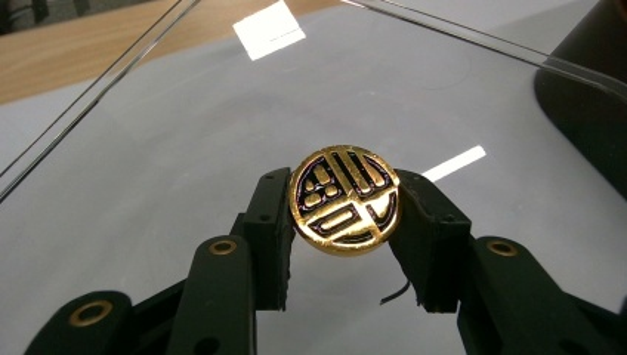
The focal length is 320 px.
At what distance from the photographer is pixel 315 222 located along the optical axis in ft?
0.291

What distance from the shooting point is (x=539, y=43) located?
23.0 centimetres

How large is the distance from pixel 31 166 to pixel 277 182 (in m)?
0.158

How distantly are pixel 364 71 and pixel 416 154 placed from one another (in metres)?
0.066

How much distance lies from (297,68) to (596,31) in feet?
0.558

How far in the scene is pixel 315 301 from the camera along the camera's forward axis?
0.477ft

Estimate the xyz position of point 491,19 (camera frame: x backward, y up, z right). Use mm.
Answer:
(-240, 119, 134)

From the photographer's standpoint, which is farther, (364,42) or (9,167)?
(364,42)

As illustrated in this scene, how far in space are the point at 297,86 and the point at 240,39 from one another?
5.6 centimetres

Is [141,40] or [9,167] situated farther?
[141,40]

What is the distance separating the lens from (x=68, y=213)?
15.8 centimetres

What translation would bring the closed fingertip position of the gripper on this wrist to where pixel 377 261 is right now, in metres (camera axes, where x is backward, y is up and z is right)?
(-0.041, -0.033, 0.021)

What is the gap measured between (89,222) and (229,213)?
0.068 metres

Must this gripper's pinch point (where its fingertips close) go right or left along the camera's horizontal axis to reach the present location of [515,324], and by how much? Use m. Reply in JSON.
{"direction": "right", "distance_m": 0.023}

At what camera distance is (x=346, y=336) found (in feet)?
0.457

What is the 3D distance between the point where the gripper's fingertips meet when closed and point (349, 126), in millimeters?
84

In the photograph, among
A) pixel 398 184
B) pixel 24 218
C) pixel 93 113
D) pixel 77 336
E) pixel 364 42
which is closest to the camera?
pixel 77 336

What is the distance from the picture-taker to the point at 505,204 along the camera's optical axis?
171mm

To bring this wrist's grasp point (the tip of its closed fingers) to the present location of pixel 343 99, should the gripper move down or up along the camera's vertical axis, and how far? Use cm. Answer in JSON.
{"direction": "up", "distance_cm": 5.5}

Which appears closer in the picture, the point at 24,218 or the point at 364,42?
the point at 24,218

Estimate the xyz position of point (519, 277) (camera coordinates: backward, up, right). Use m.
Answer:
(-0.061, -0.019, 0.039)

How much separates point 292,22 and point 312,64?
42 millimetres

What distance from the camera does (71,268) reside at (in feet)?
0.482

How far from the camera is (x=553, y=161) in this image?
185mm

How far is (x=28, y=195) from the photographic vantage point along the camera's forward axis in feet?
0.529

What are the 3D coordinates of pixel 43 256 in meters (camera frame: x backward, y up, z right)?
(-0.149, -0.037, -0.126)

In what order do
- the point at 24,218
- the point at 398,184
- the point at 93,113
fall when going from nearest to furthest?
the point at 398,184, the point at 24,218, the point at 93,113
